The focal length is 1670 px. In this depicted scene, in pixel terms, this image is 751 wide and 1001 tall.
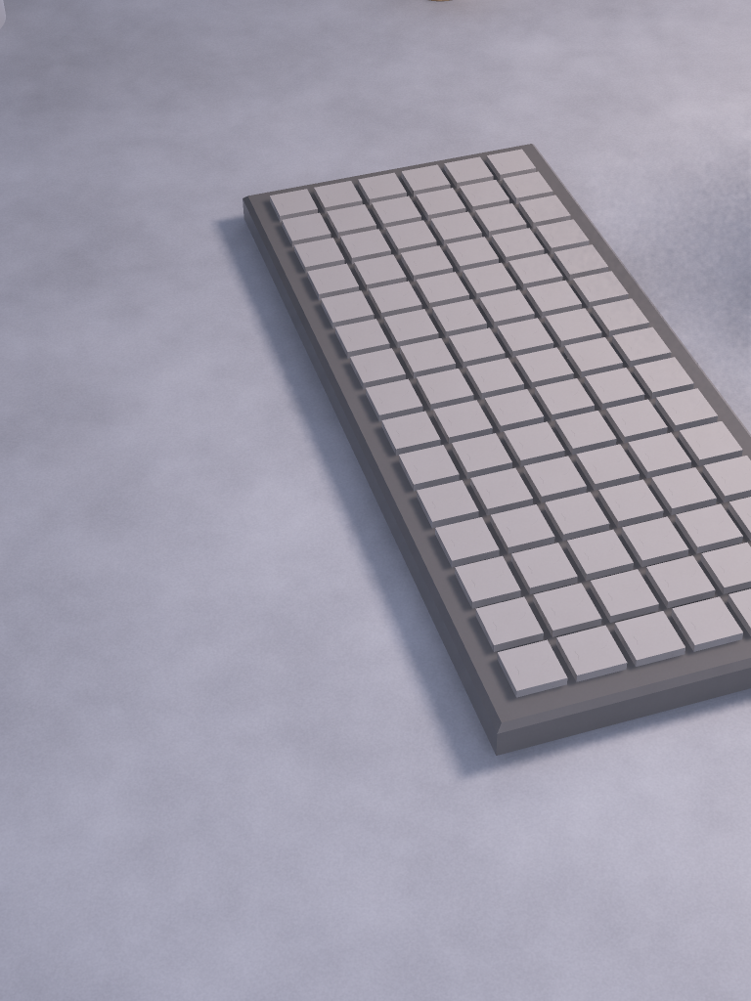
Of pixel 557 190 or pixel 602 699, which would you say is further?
pixel 557 190

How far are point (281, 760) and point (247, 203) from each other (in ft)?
0.93

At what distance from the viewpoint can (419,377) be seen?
59.8 centimetres

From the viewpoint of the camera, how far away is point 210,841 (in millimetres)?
473

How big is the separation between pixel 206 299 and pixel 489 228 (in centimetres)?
11.6

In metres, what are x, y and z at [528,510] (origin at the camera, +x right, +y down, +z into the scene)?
(0.050, 0.003, 0.546)

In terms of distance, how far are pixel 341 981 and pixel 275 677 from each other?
108mm

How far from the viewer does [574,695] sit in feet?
1.61

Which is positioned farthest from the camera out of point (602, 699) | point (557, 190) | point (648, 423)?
point (557, 190)

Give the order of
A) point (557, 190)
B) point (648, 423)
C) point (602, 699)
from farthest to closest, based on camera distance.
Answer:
point (557, 190) → point (648, 423) → point (602, 699)

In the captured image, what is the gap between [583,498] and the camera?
0.55 metres

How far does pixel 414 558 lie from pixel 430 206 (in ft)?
0.65

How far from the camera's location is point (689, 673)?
49.7cm

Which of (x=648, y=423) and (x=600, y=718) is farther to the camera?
(x=648, y=423)

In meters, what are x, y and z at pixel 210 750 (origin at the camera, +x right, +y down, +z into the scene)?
(-0.049, 0.074, 0.497)

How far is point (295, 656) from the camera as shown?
0.52 m

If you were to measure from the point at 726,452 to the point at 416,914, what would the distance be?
0.20 metres

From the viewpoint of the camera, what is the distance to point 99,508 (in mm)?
575

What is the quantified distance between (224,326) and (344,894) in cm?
26.5

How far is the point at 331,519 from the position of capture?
569mm

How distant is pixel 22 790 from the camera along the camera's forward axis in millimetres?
487

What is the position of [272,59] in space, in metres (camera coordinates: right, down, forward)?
(-0.050, -0.213, 0.809)
